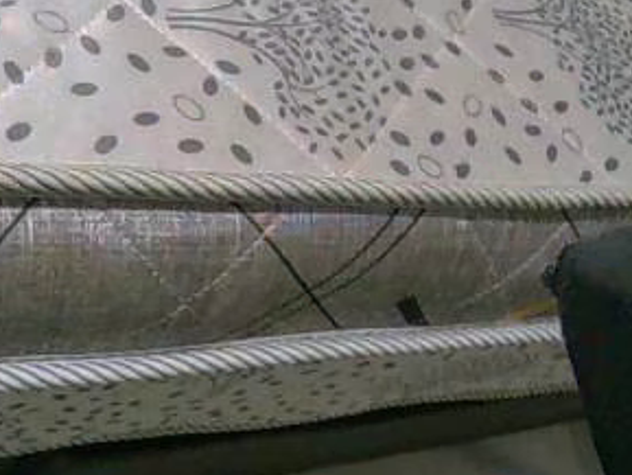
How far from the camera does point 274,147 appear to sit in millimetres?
319

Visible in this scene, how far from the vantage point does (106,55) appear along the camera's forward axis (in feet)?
0.973

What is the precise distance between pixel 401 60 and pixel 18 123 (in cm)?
16.8

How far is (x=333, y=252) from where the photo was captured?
329mm

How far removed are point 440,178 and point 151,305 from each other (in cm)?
12.7

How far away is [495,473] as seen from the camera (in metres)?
0.874

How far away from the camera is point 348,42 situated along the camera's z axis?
1.183ft

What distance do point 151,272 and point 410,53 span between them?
154 millimetres

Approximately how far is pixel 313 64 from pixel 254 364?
118 mm

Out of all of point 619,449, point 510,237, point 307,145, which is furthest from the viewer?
point 510,237

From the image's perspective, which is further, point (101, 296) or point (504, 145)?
point (504, 145)

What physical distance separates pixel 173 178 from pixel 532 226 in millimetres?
167

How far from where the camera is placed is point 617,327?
0.093m

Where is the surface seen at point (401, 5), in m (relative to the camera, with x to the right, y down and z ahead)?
(0.036, -0.100, 0.388)

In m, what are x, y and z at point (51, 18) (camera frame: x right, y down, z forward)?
(-0.090, -0.074, 0.292)

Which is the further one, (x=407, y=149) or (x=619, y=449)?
(x=407, y=149)

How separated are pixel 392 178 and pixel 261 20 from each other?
0.257ft

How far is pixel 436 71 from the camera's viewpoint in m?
0.380

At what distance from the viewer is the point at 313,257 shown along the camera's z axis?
1.069 feet

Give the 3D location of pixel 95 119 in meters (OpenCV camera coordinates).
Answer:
(-0.072, -0.039, 0.283)

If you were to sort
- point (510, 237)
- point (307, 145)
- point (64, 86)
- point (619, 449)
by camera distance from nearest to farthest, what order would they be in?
point (619, 449), point (64, 86), point (307, 145), point (510, 237)

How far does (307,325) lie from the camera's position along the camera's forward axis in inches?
13.78

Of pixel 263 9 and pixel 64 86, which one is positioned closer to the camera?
pixel 64 86
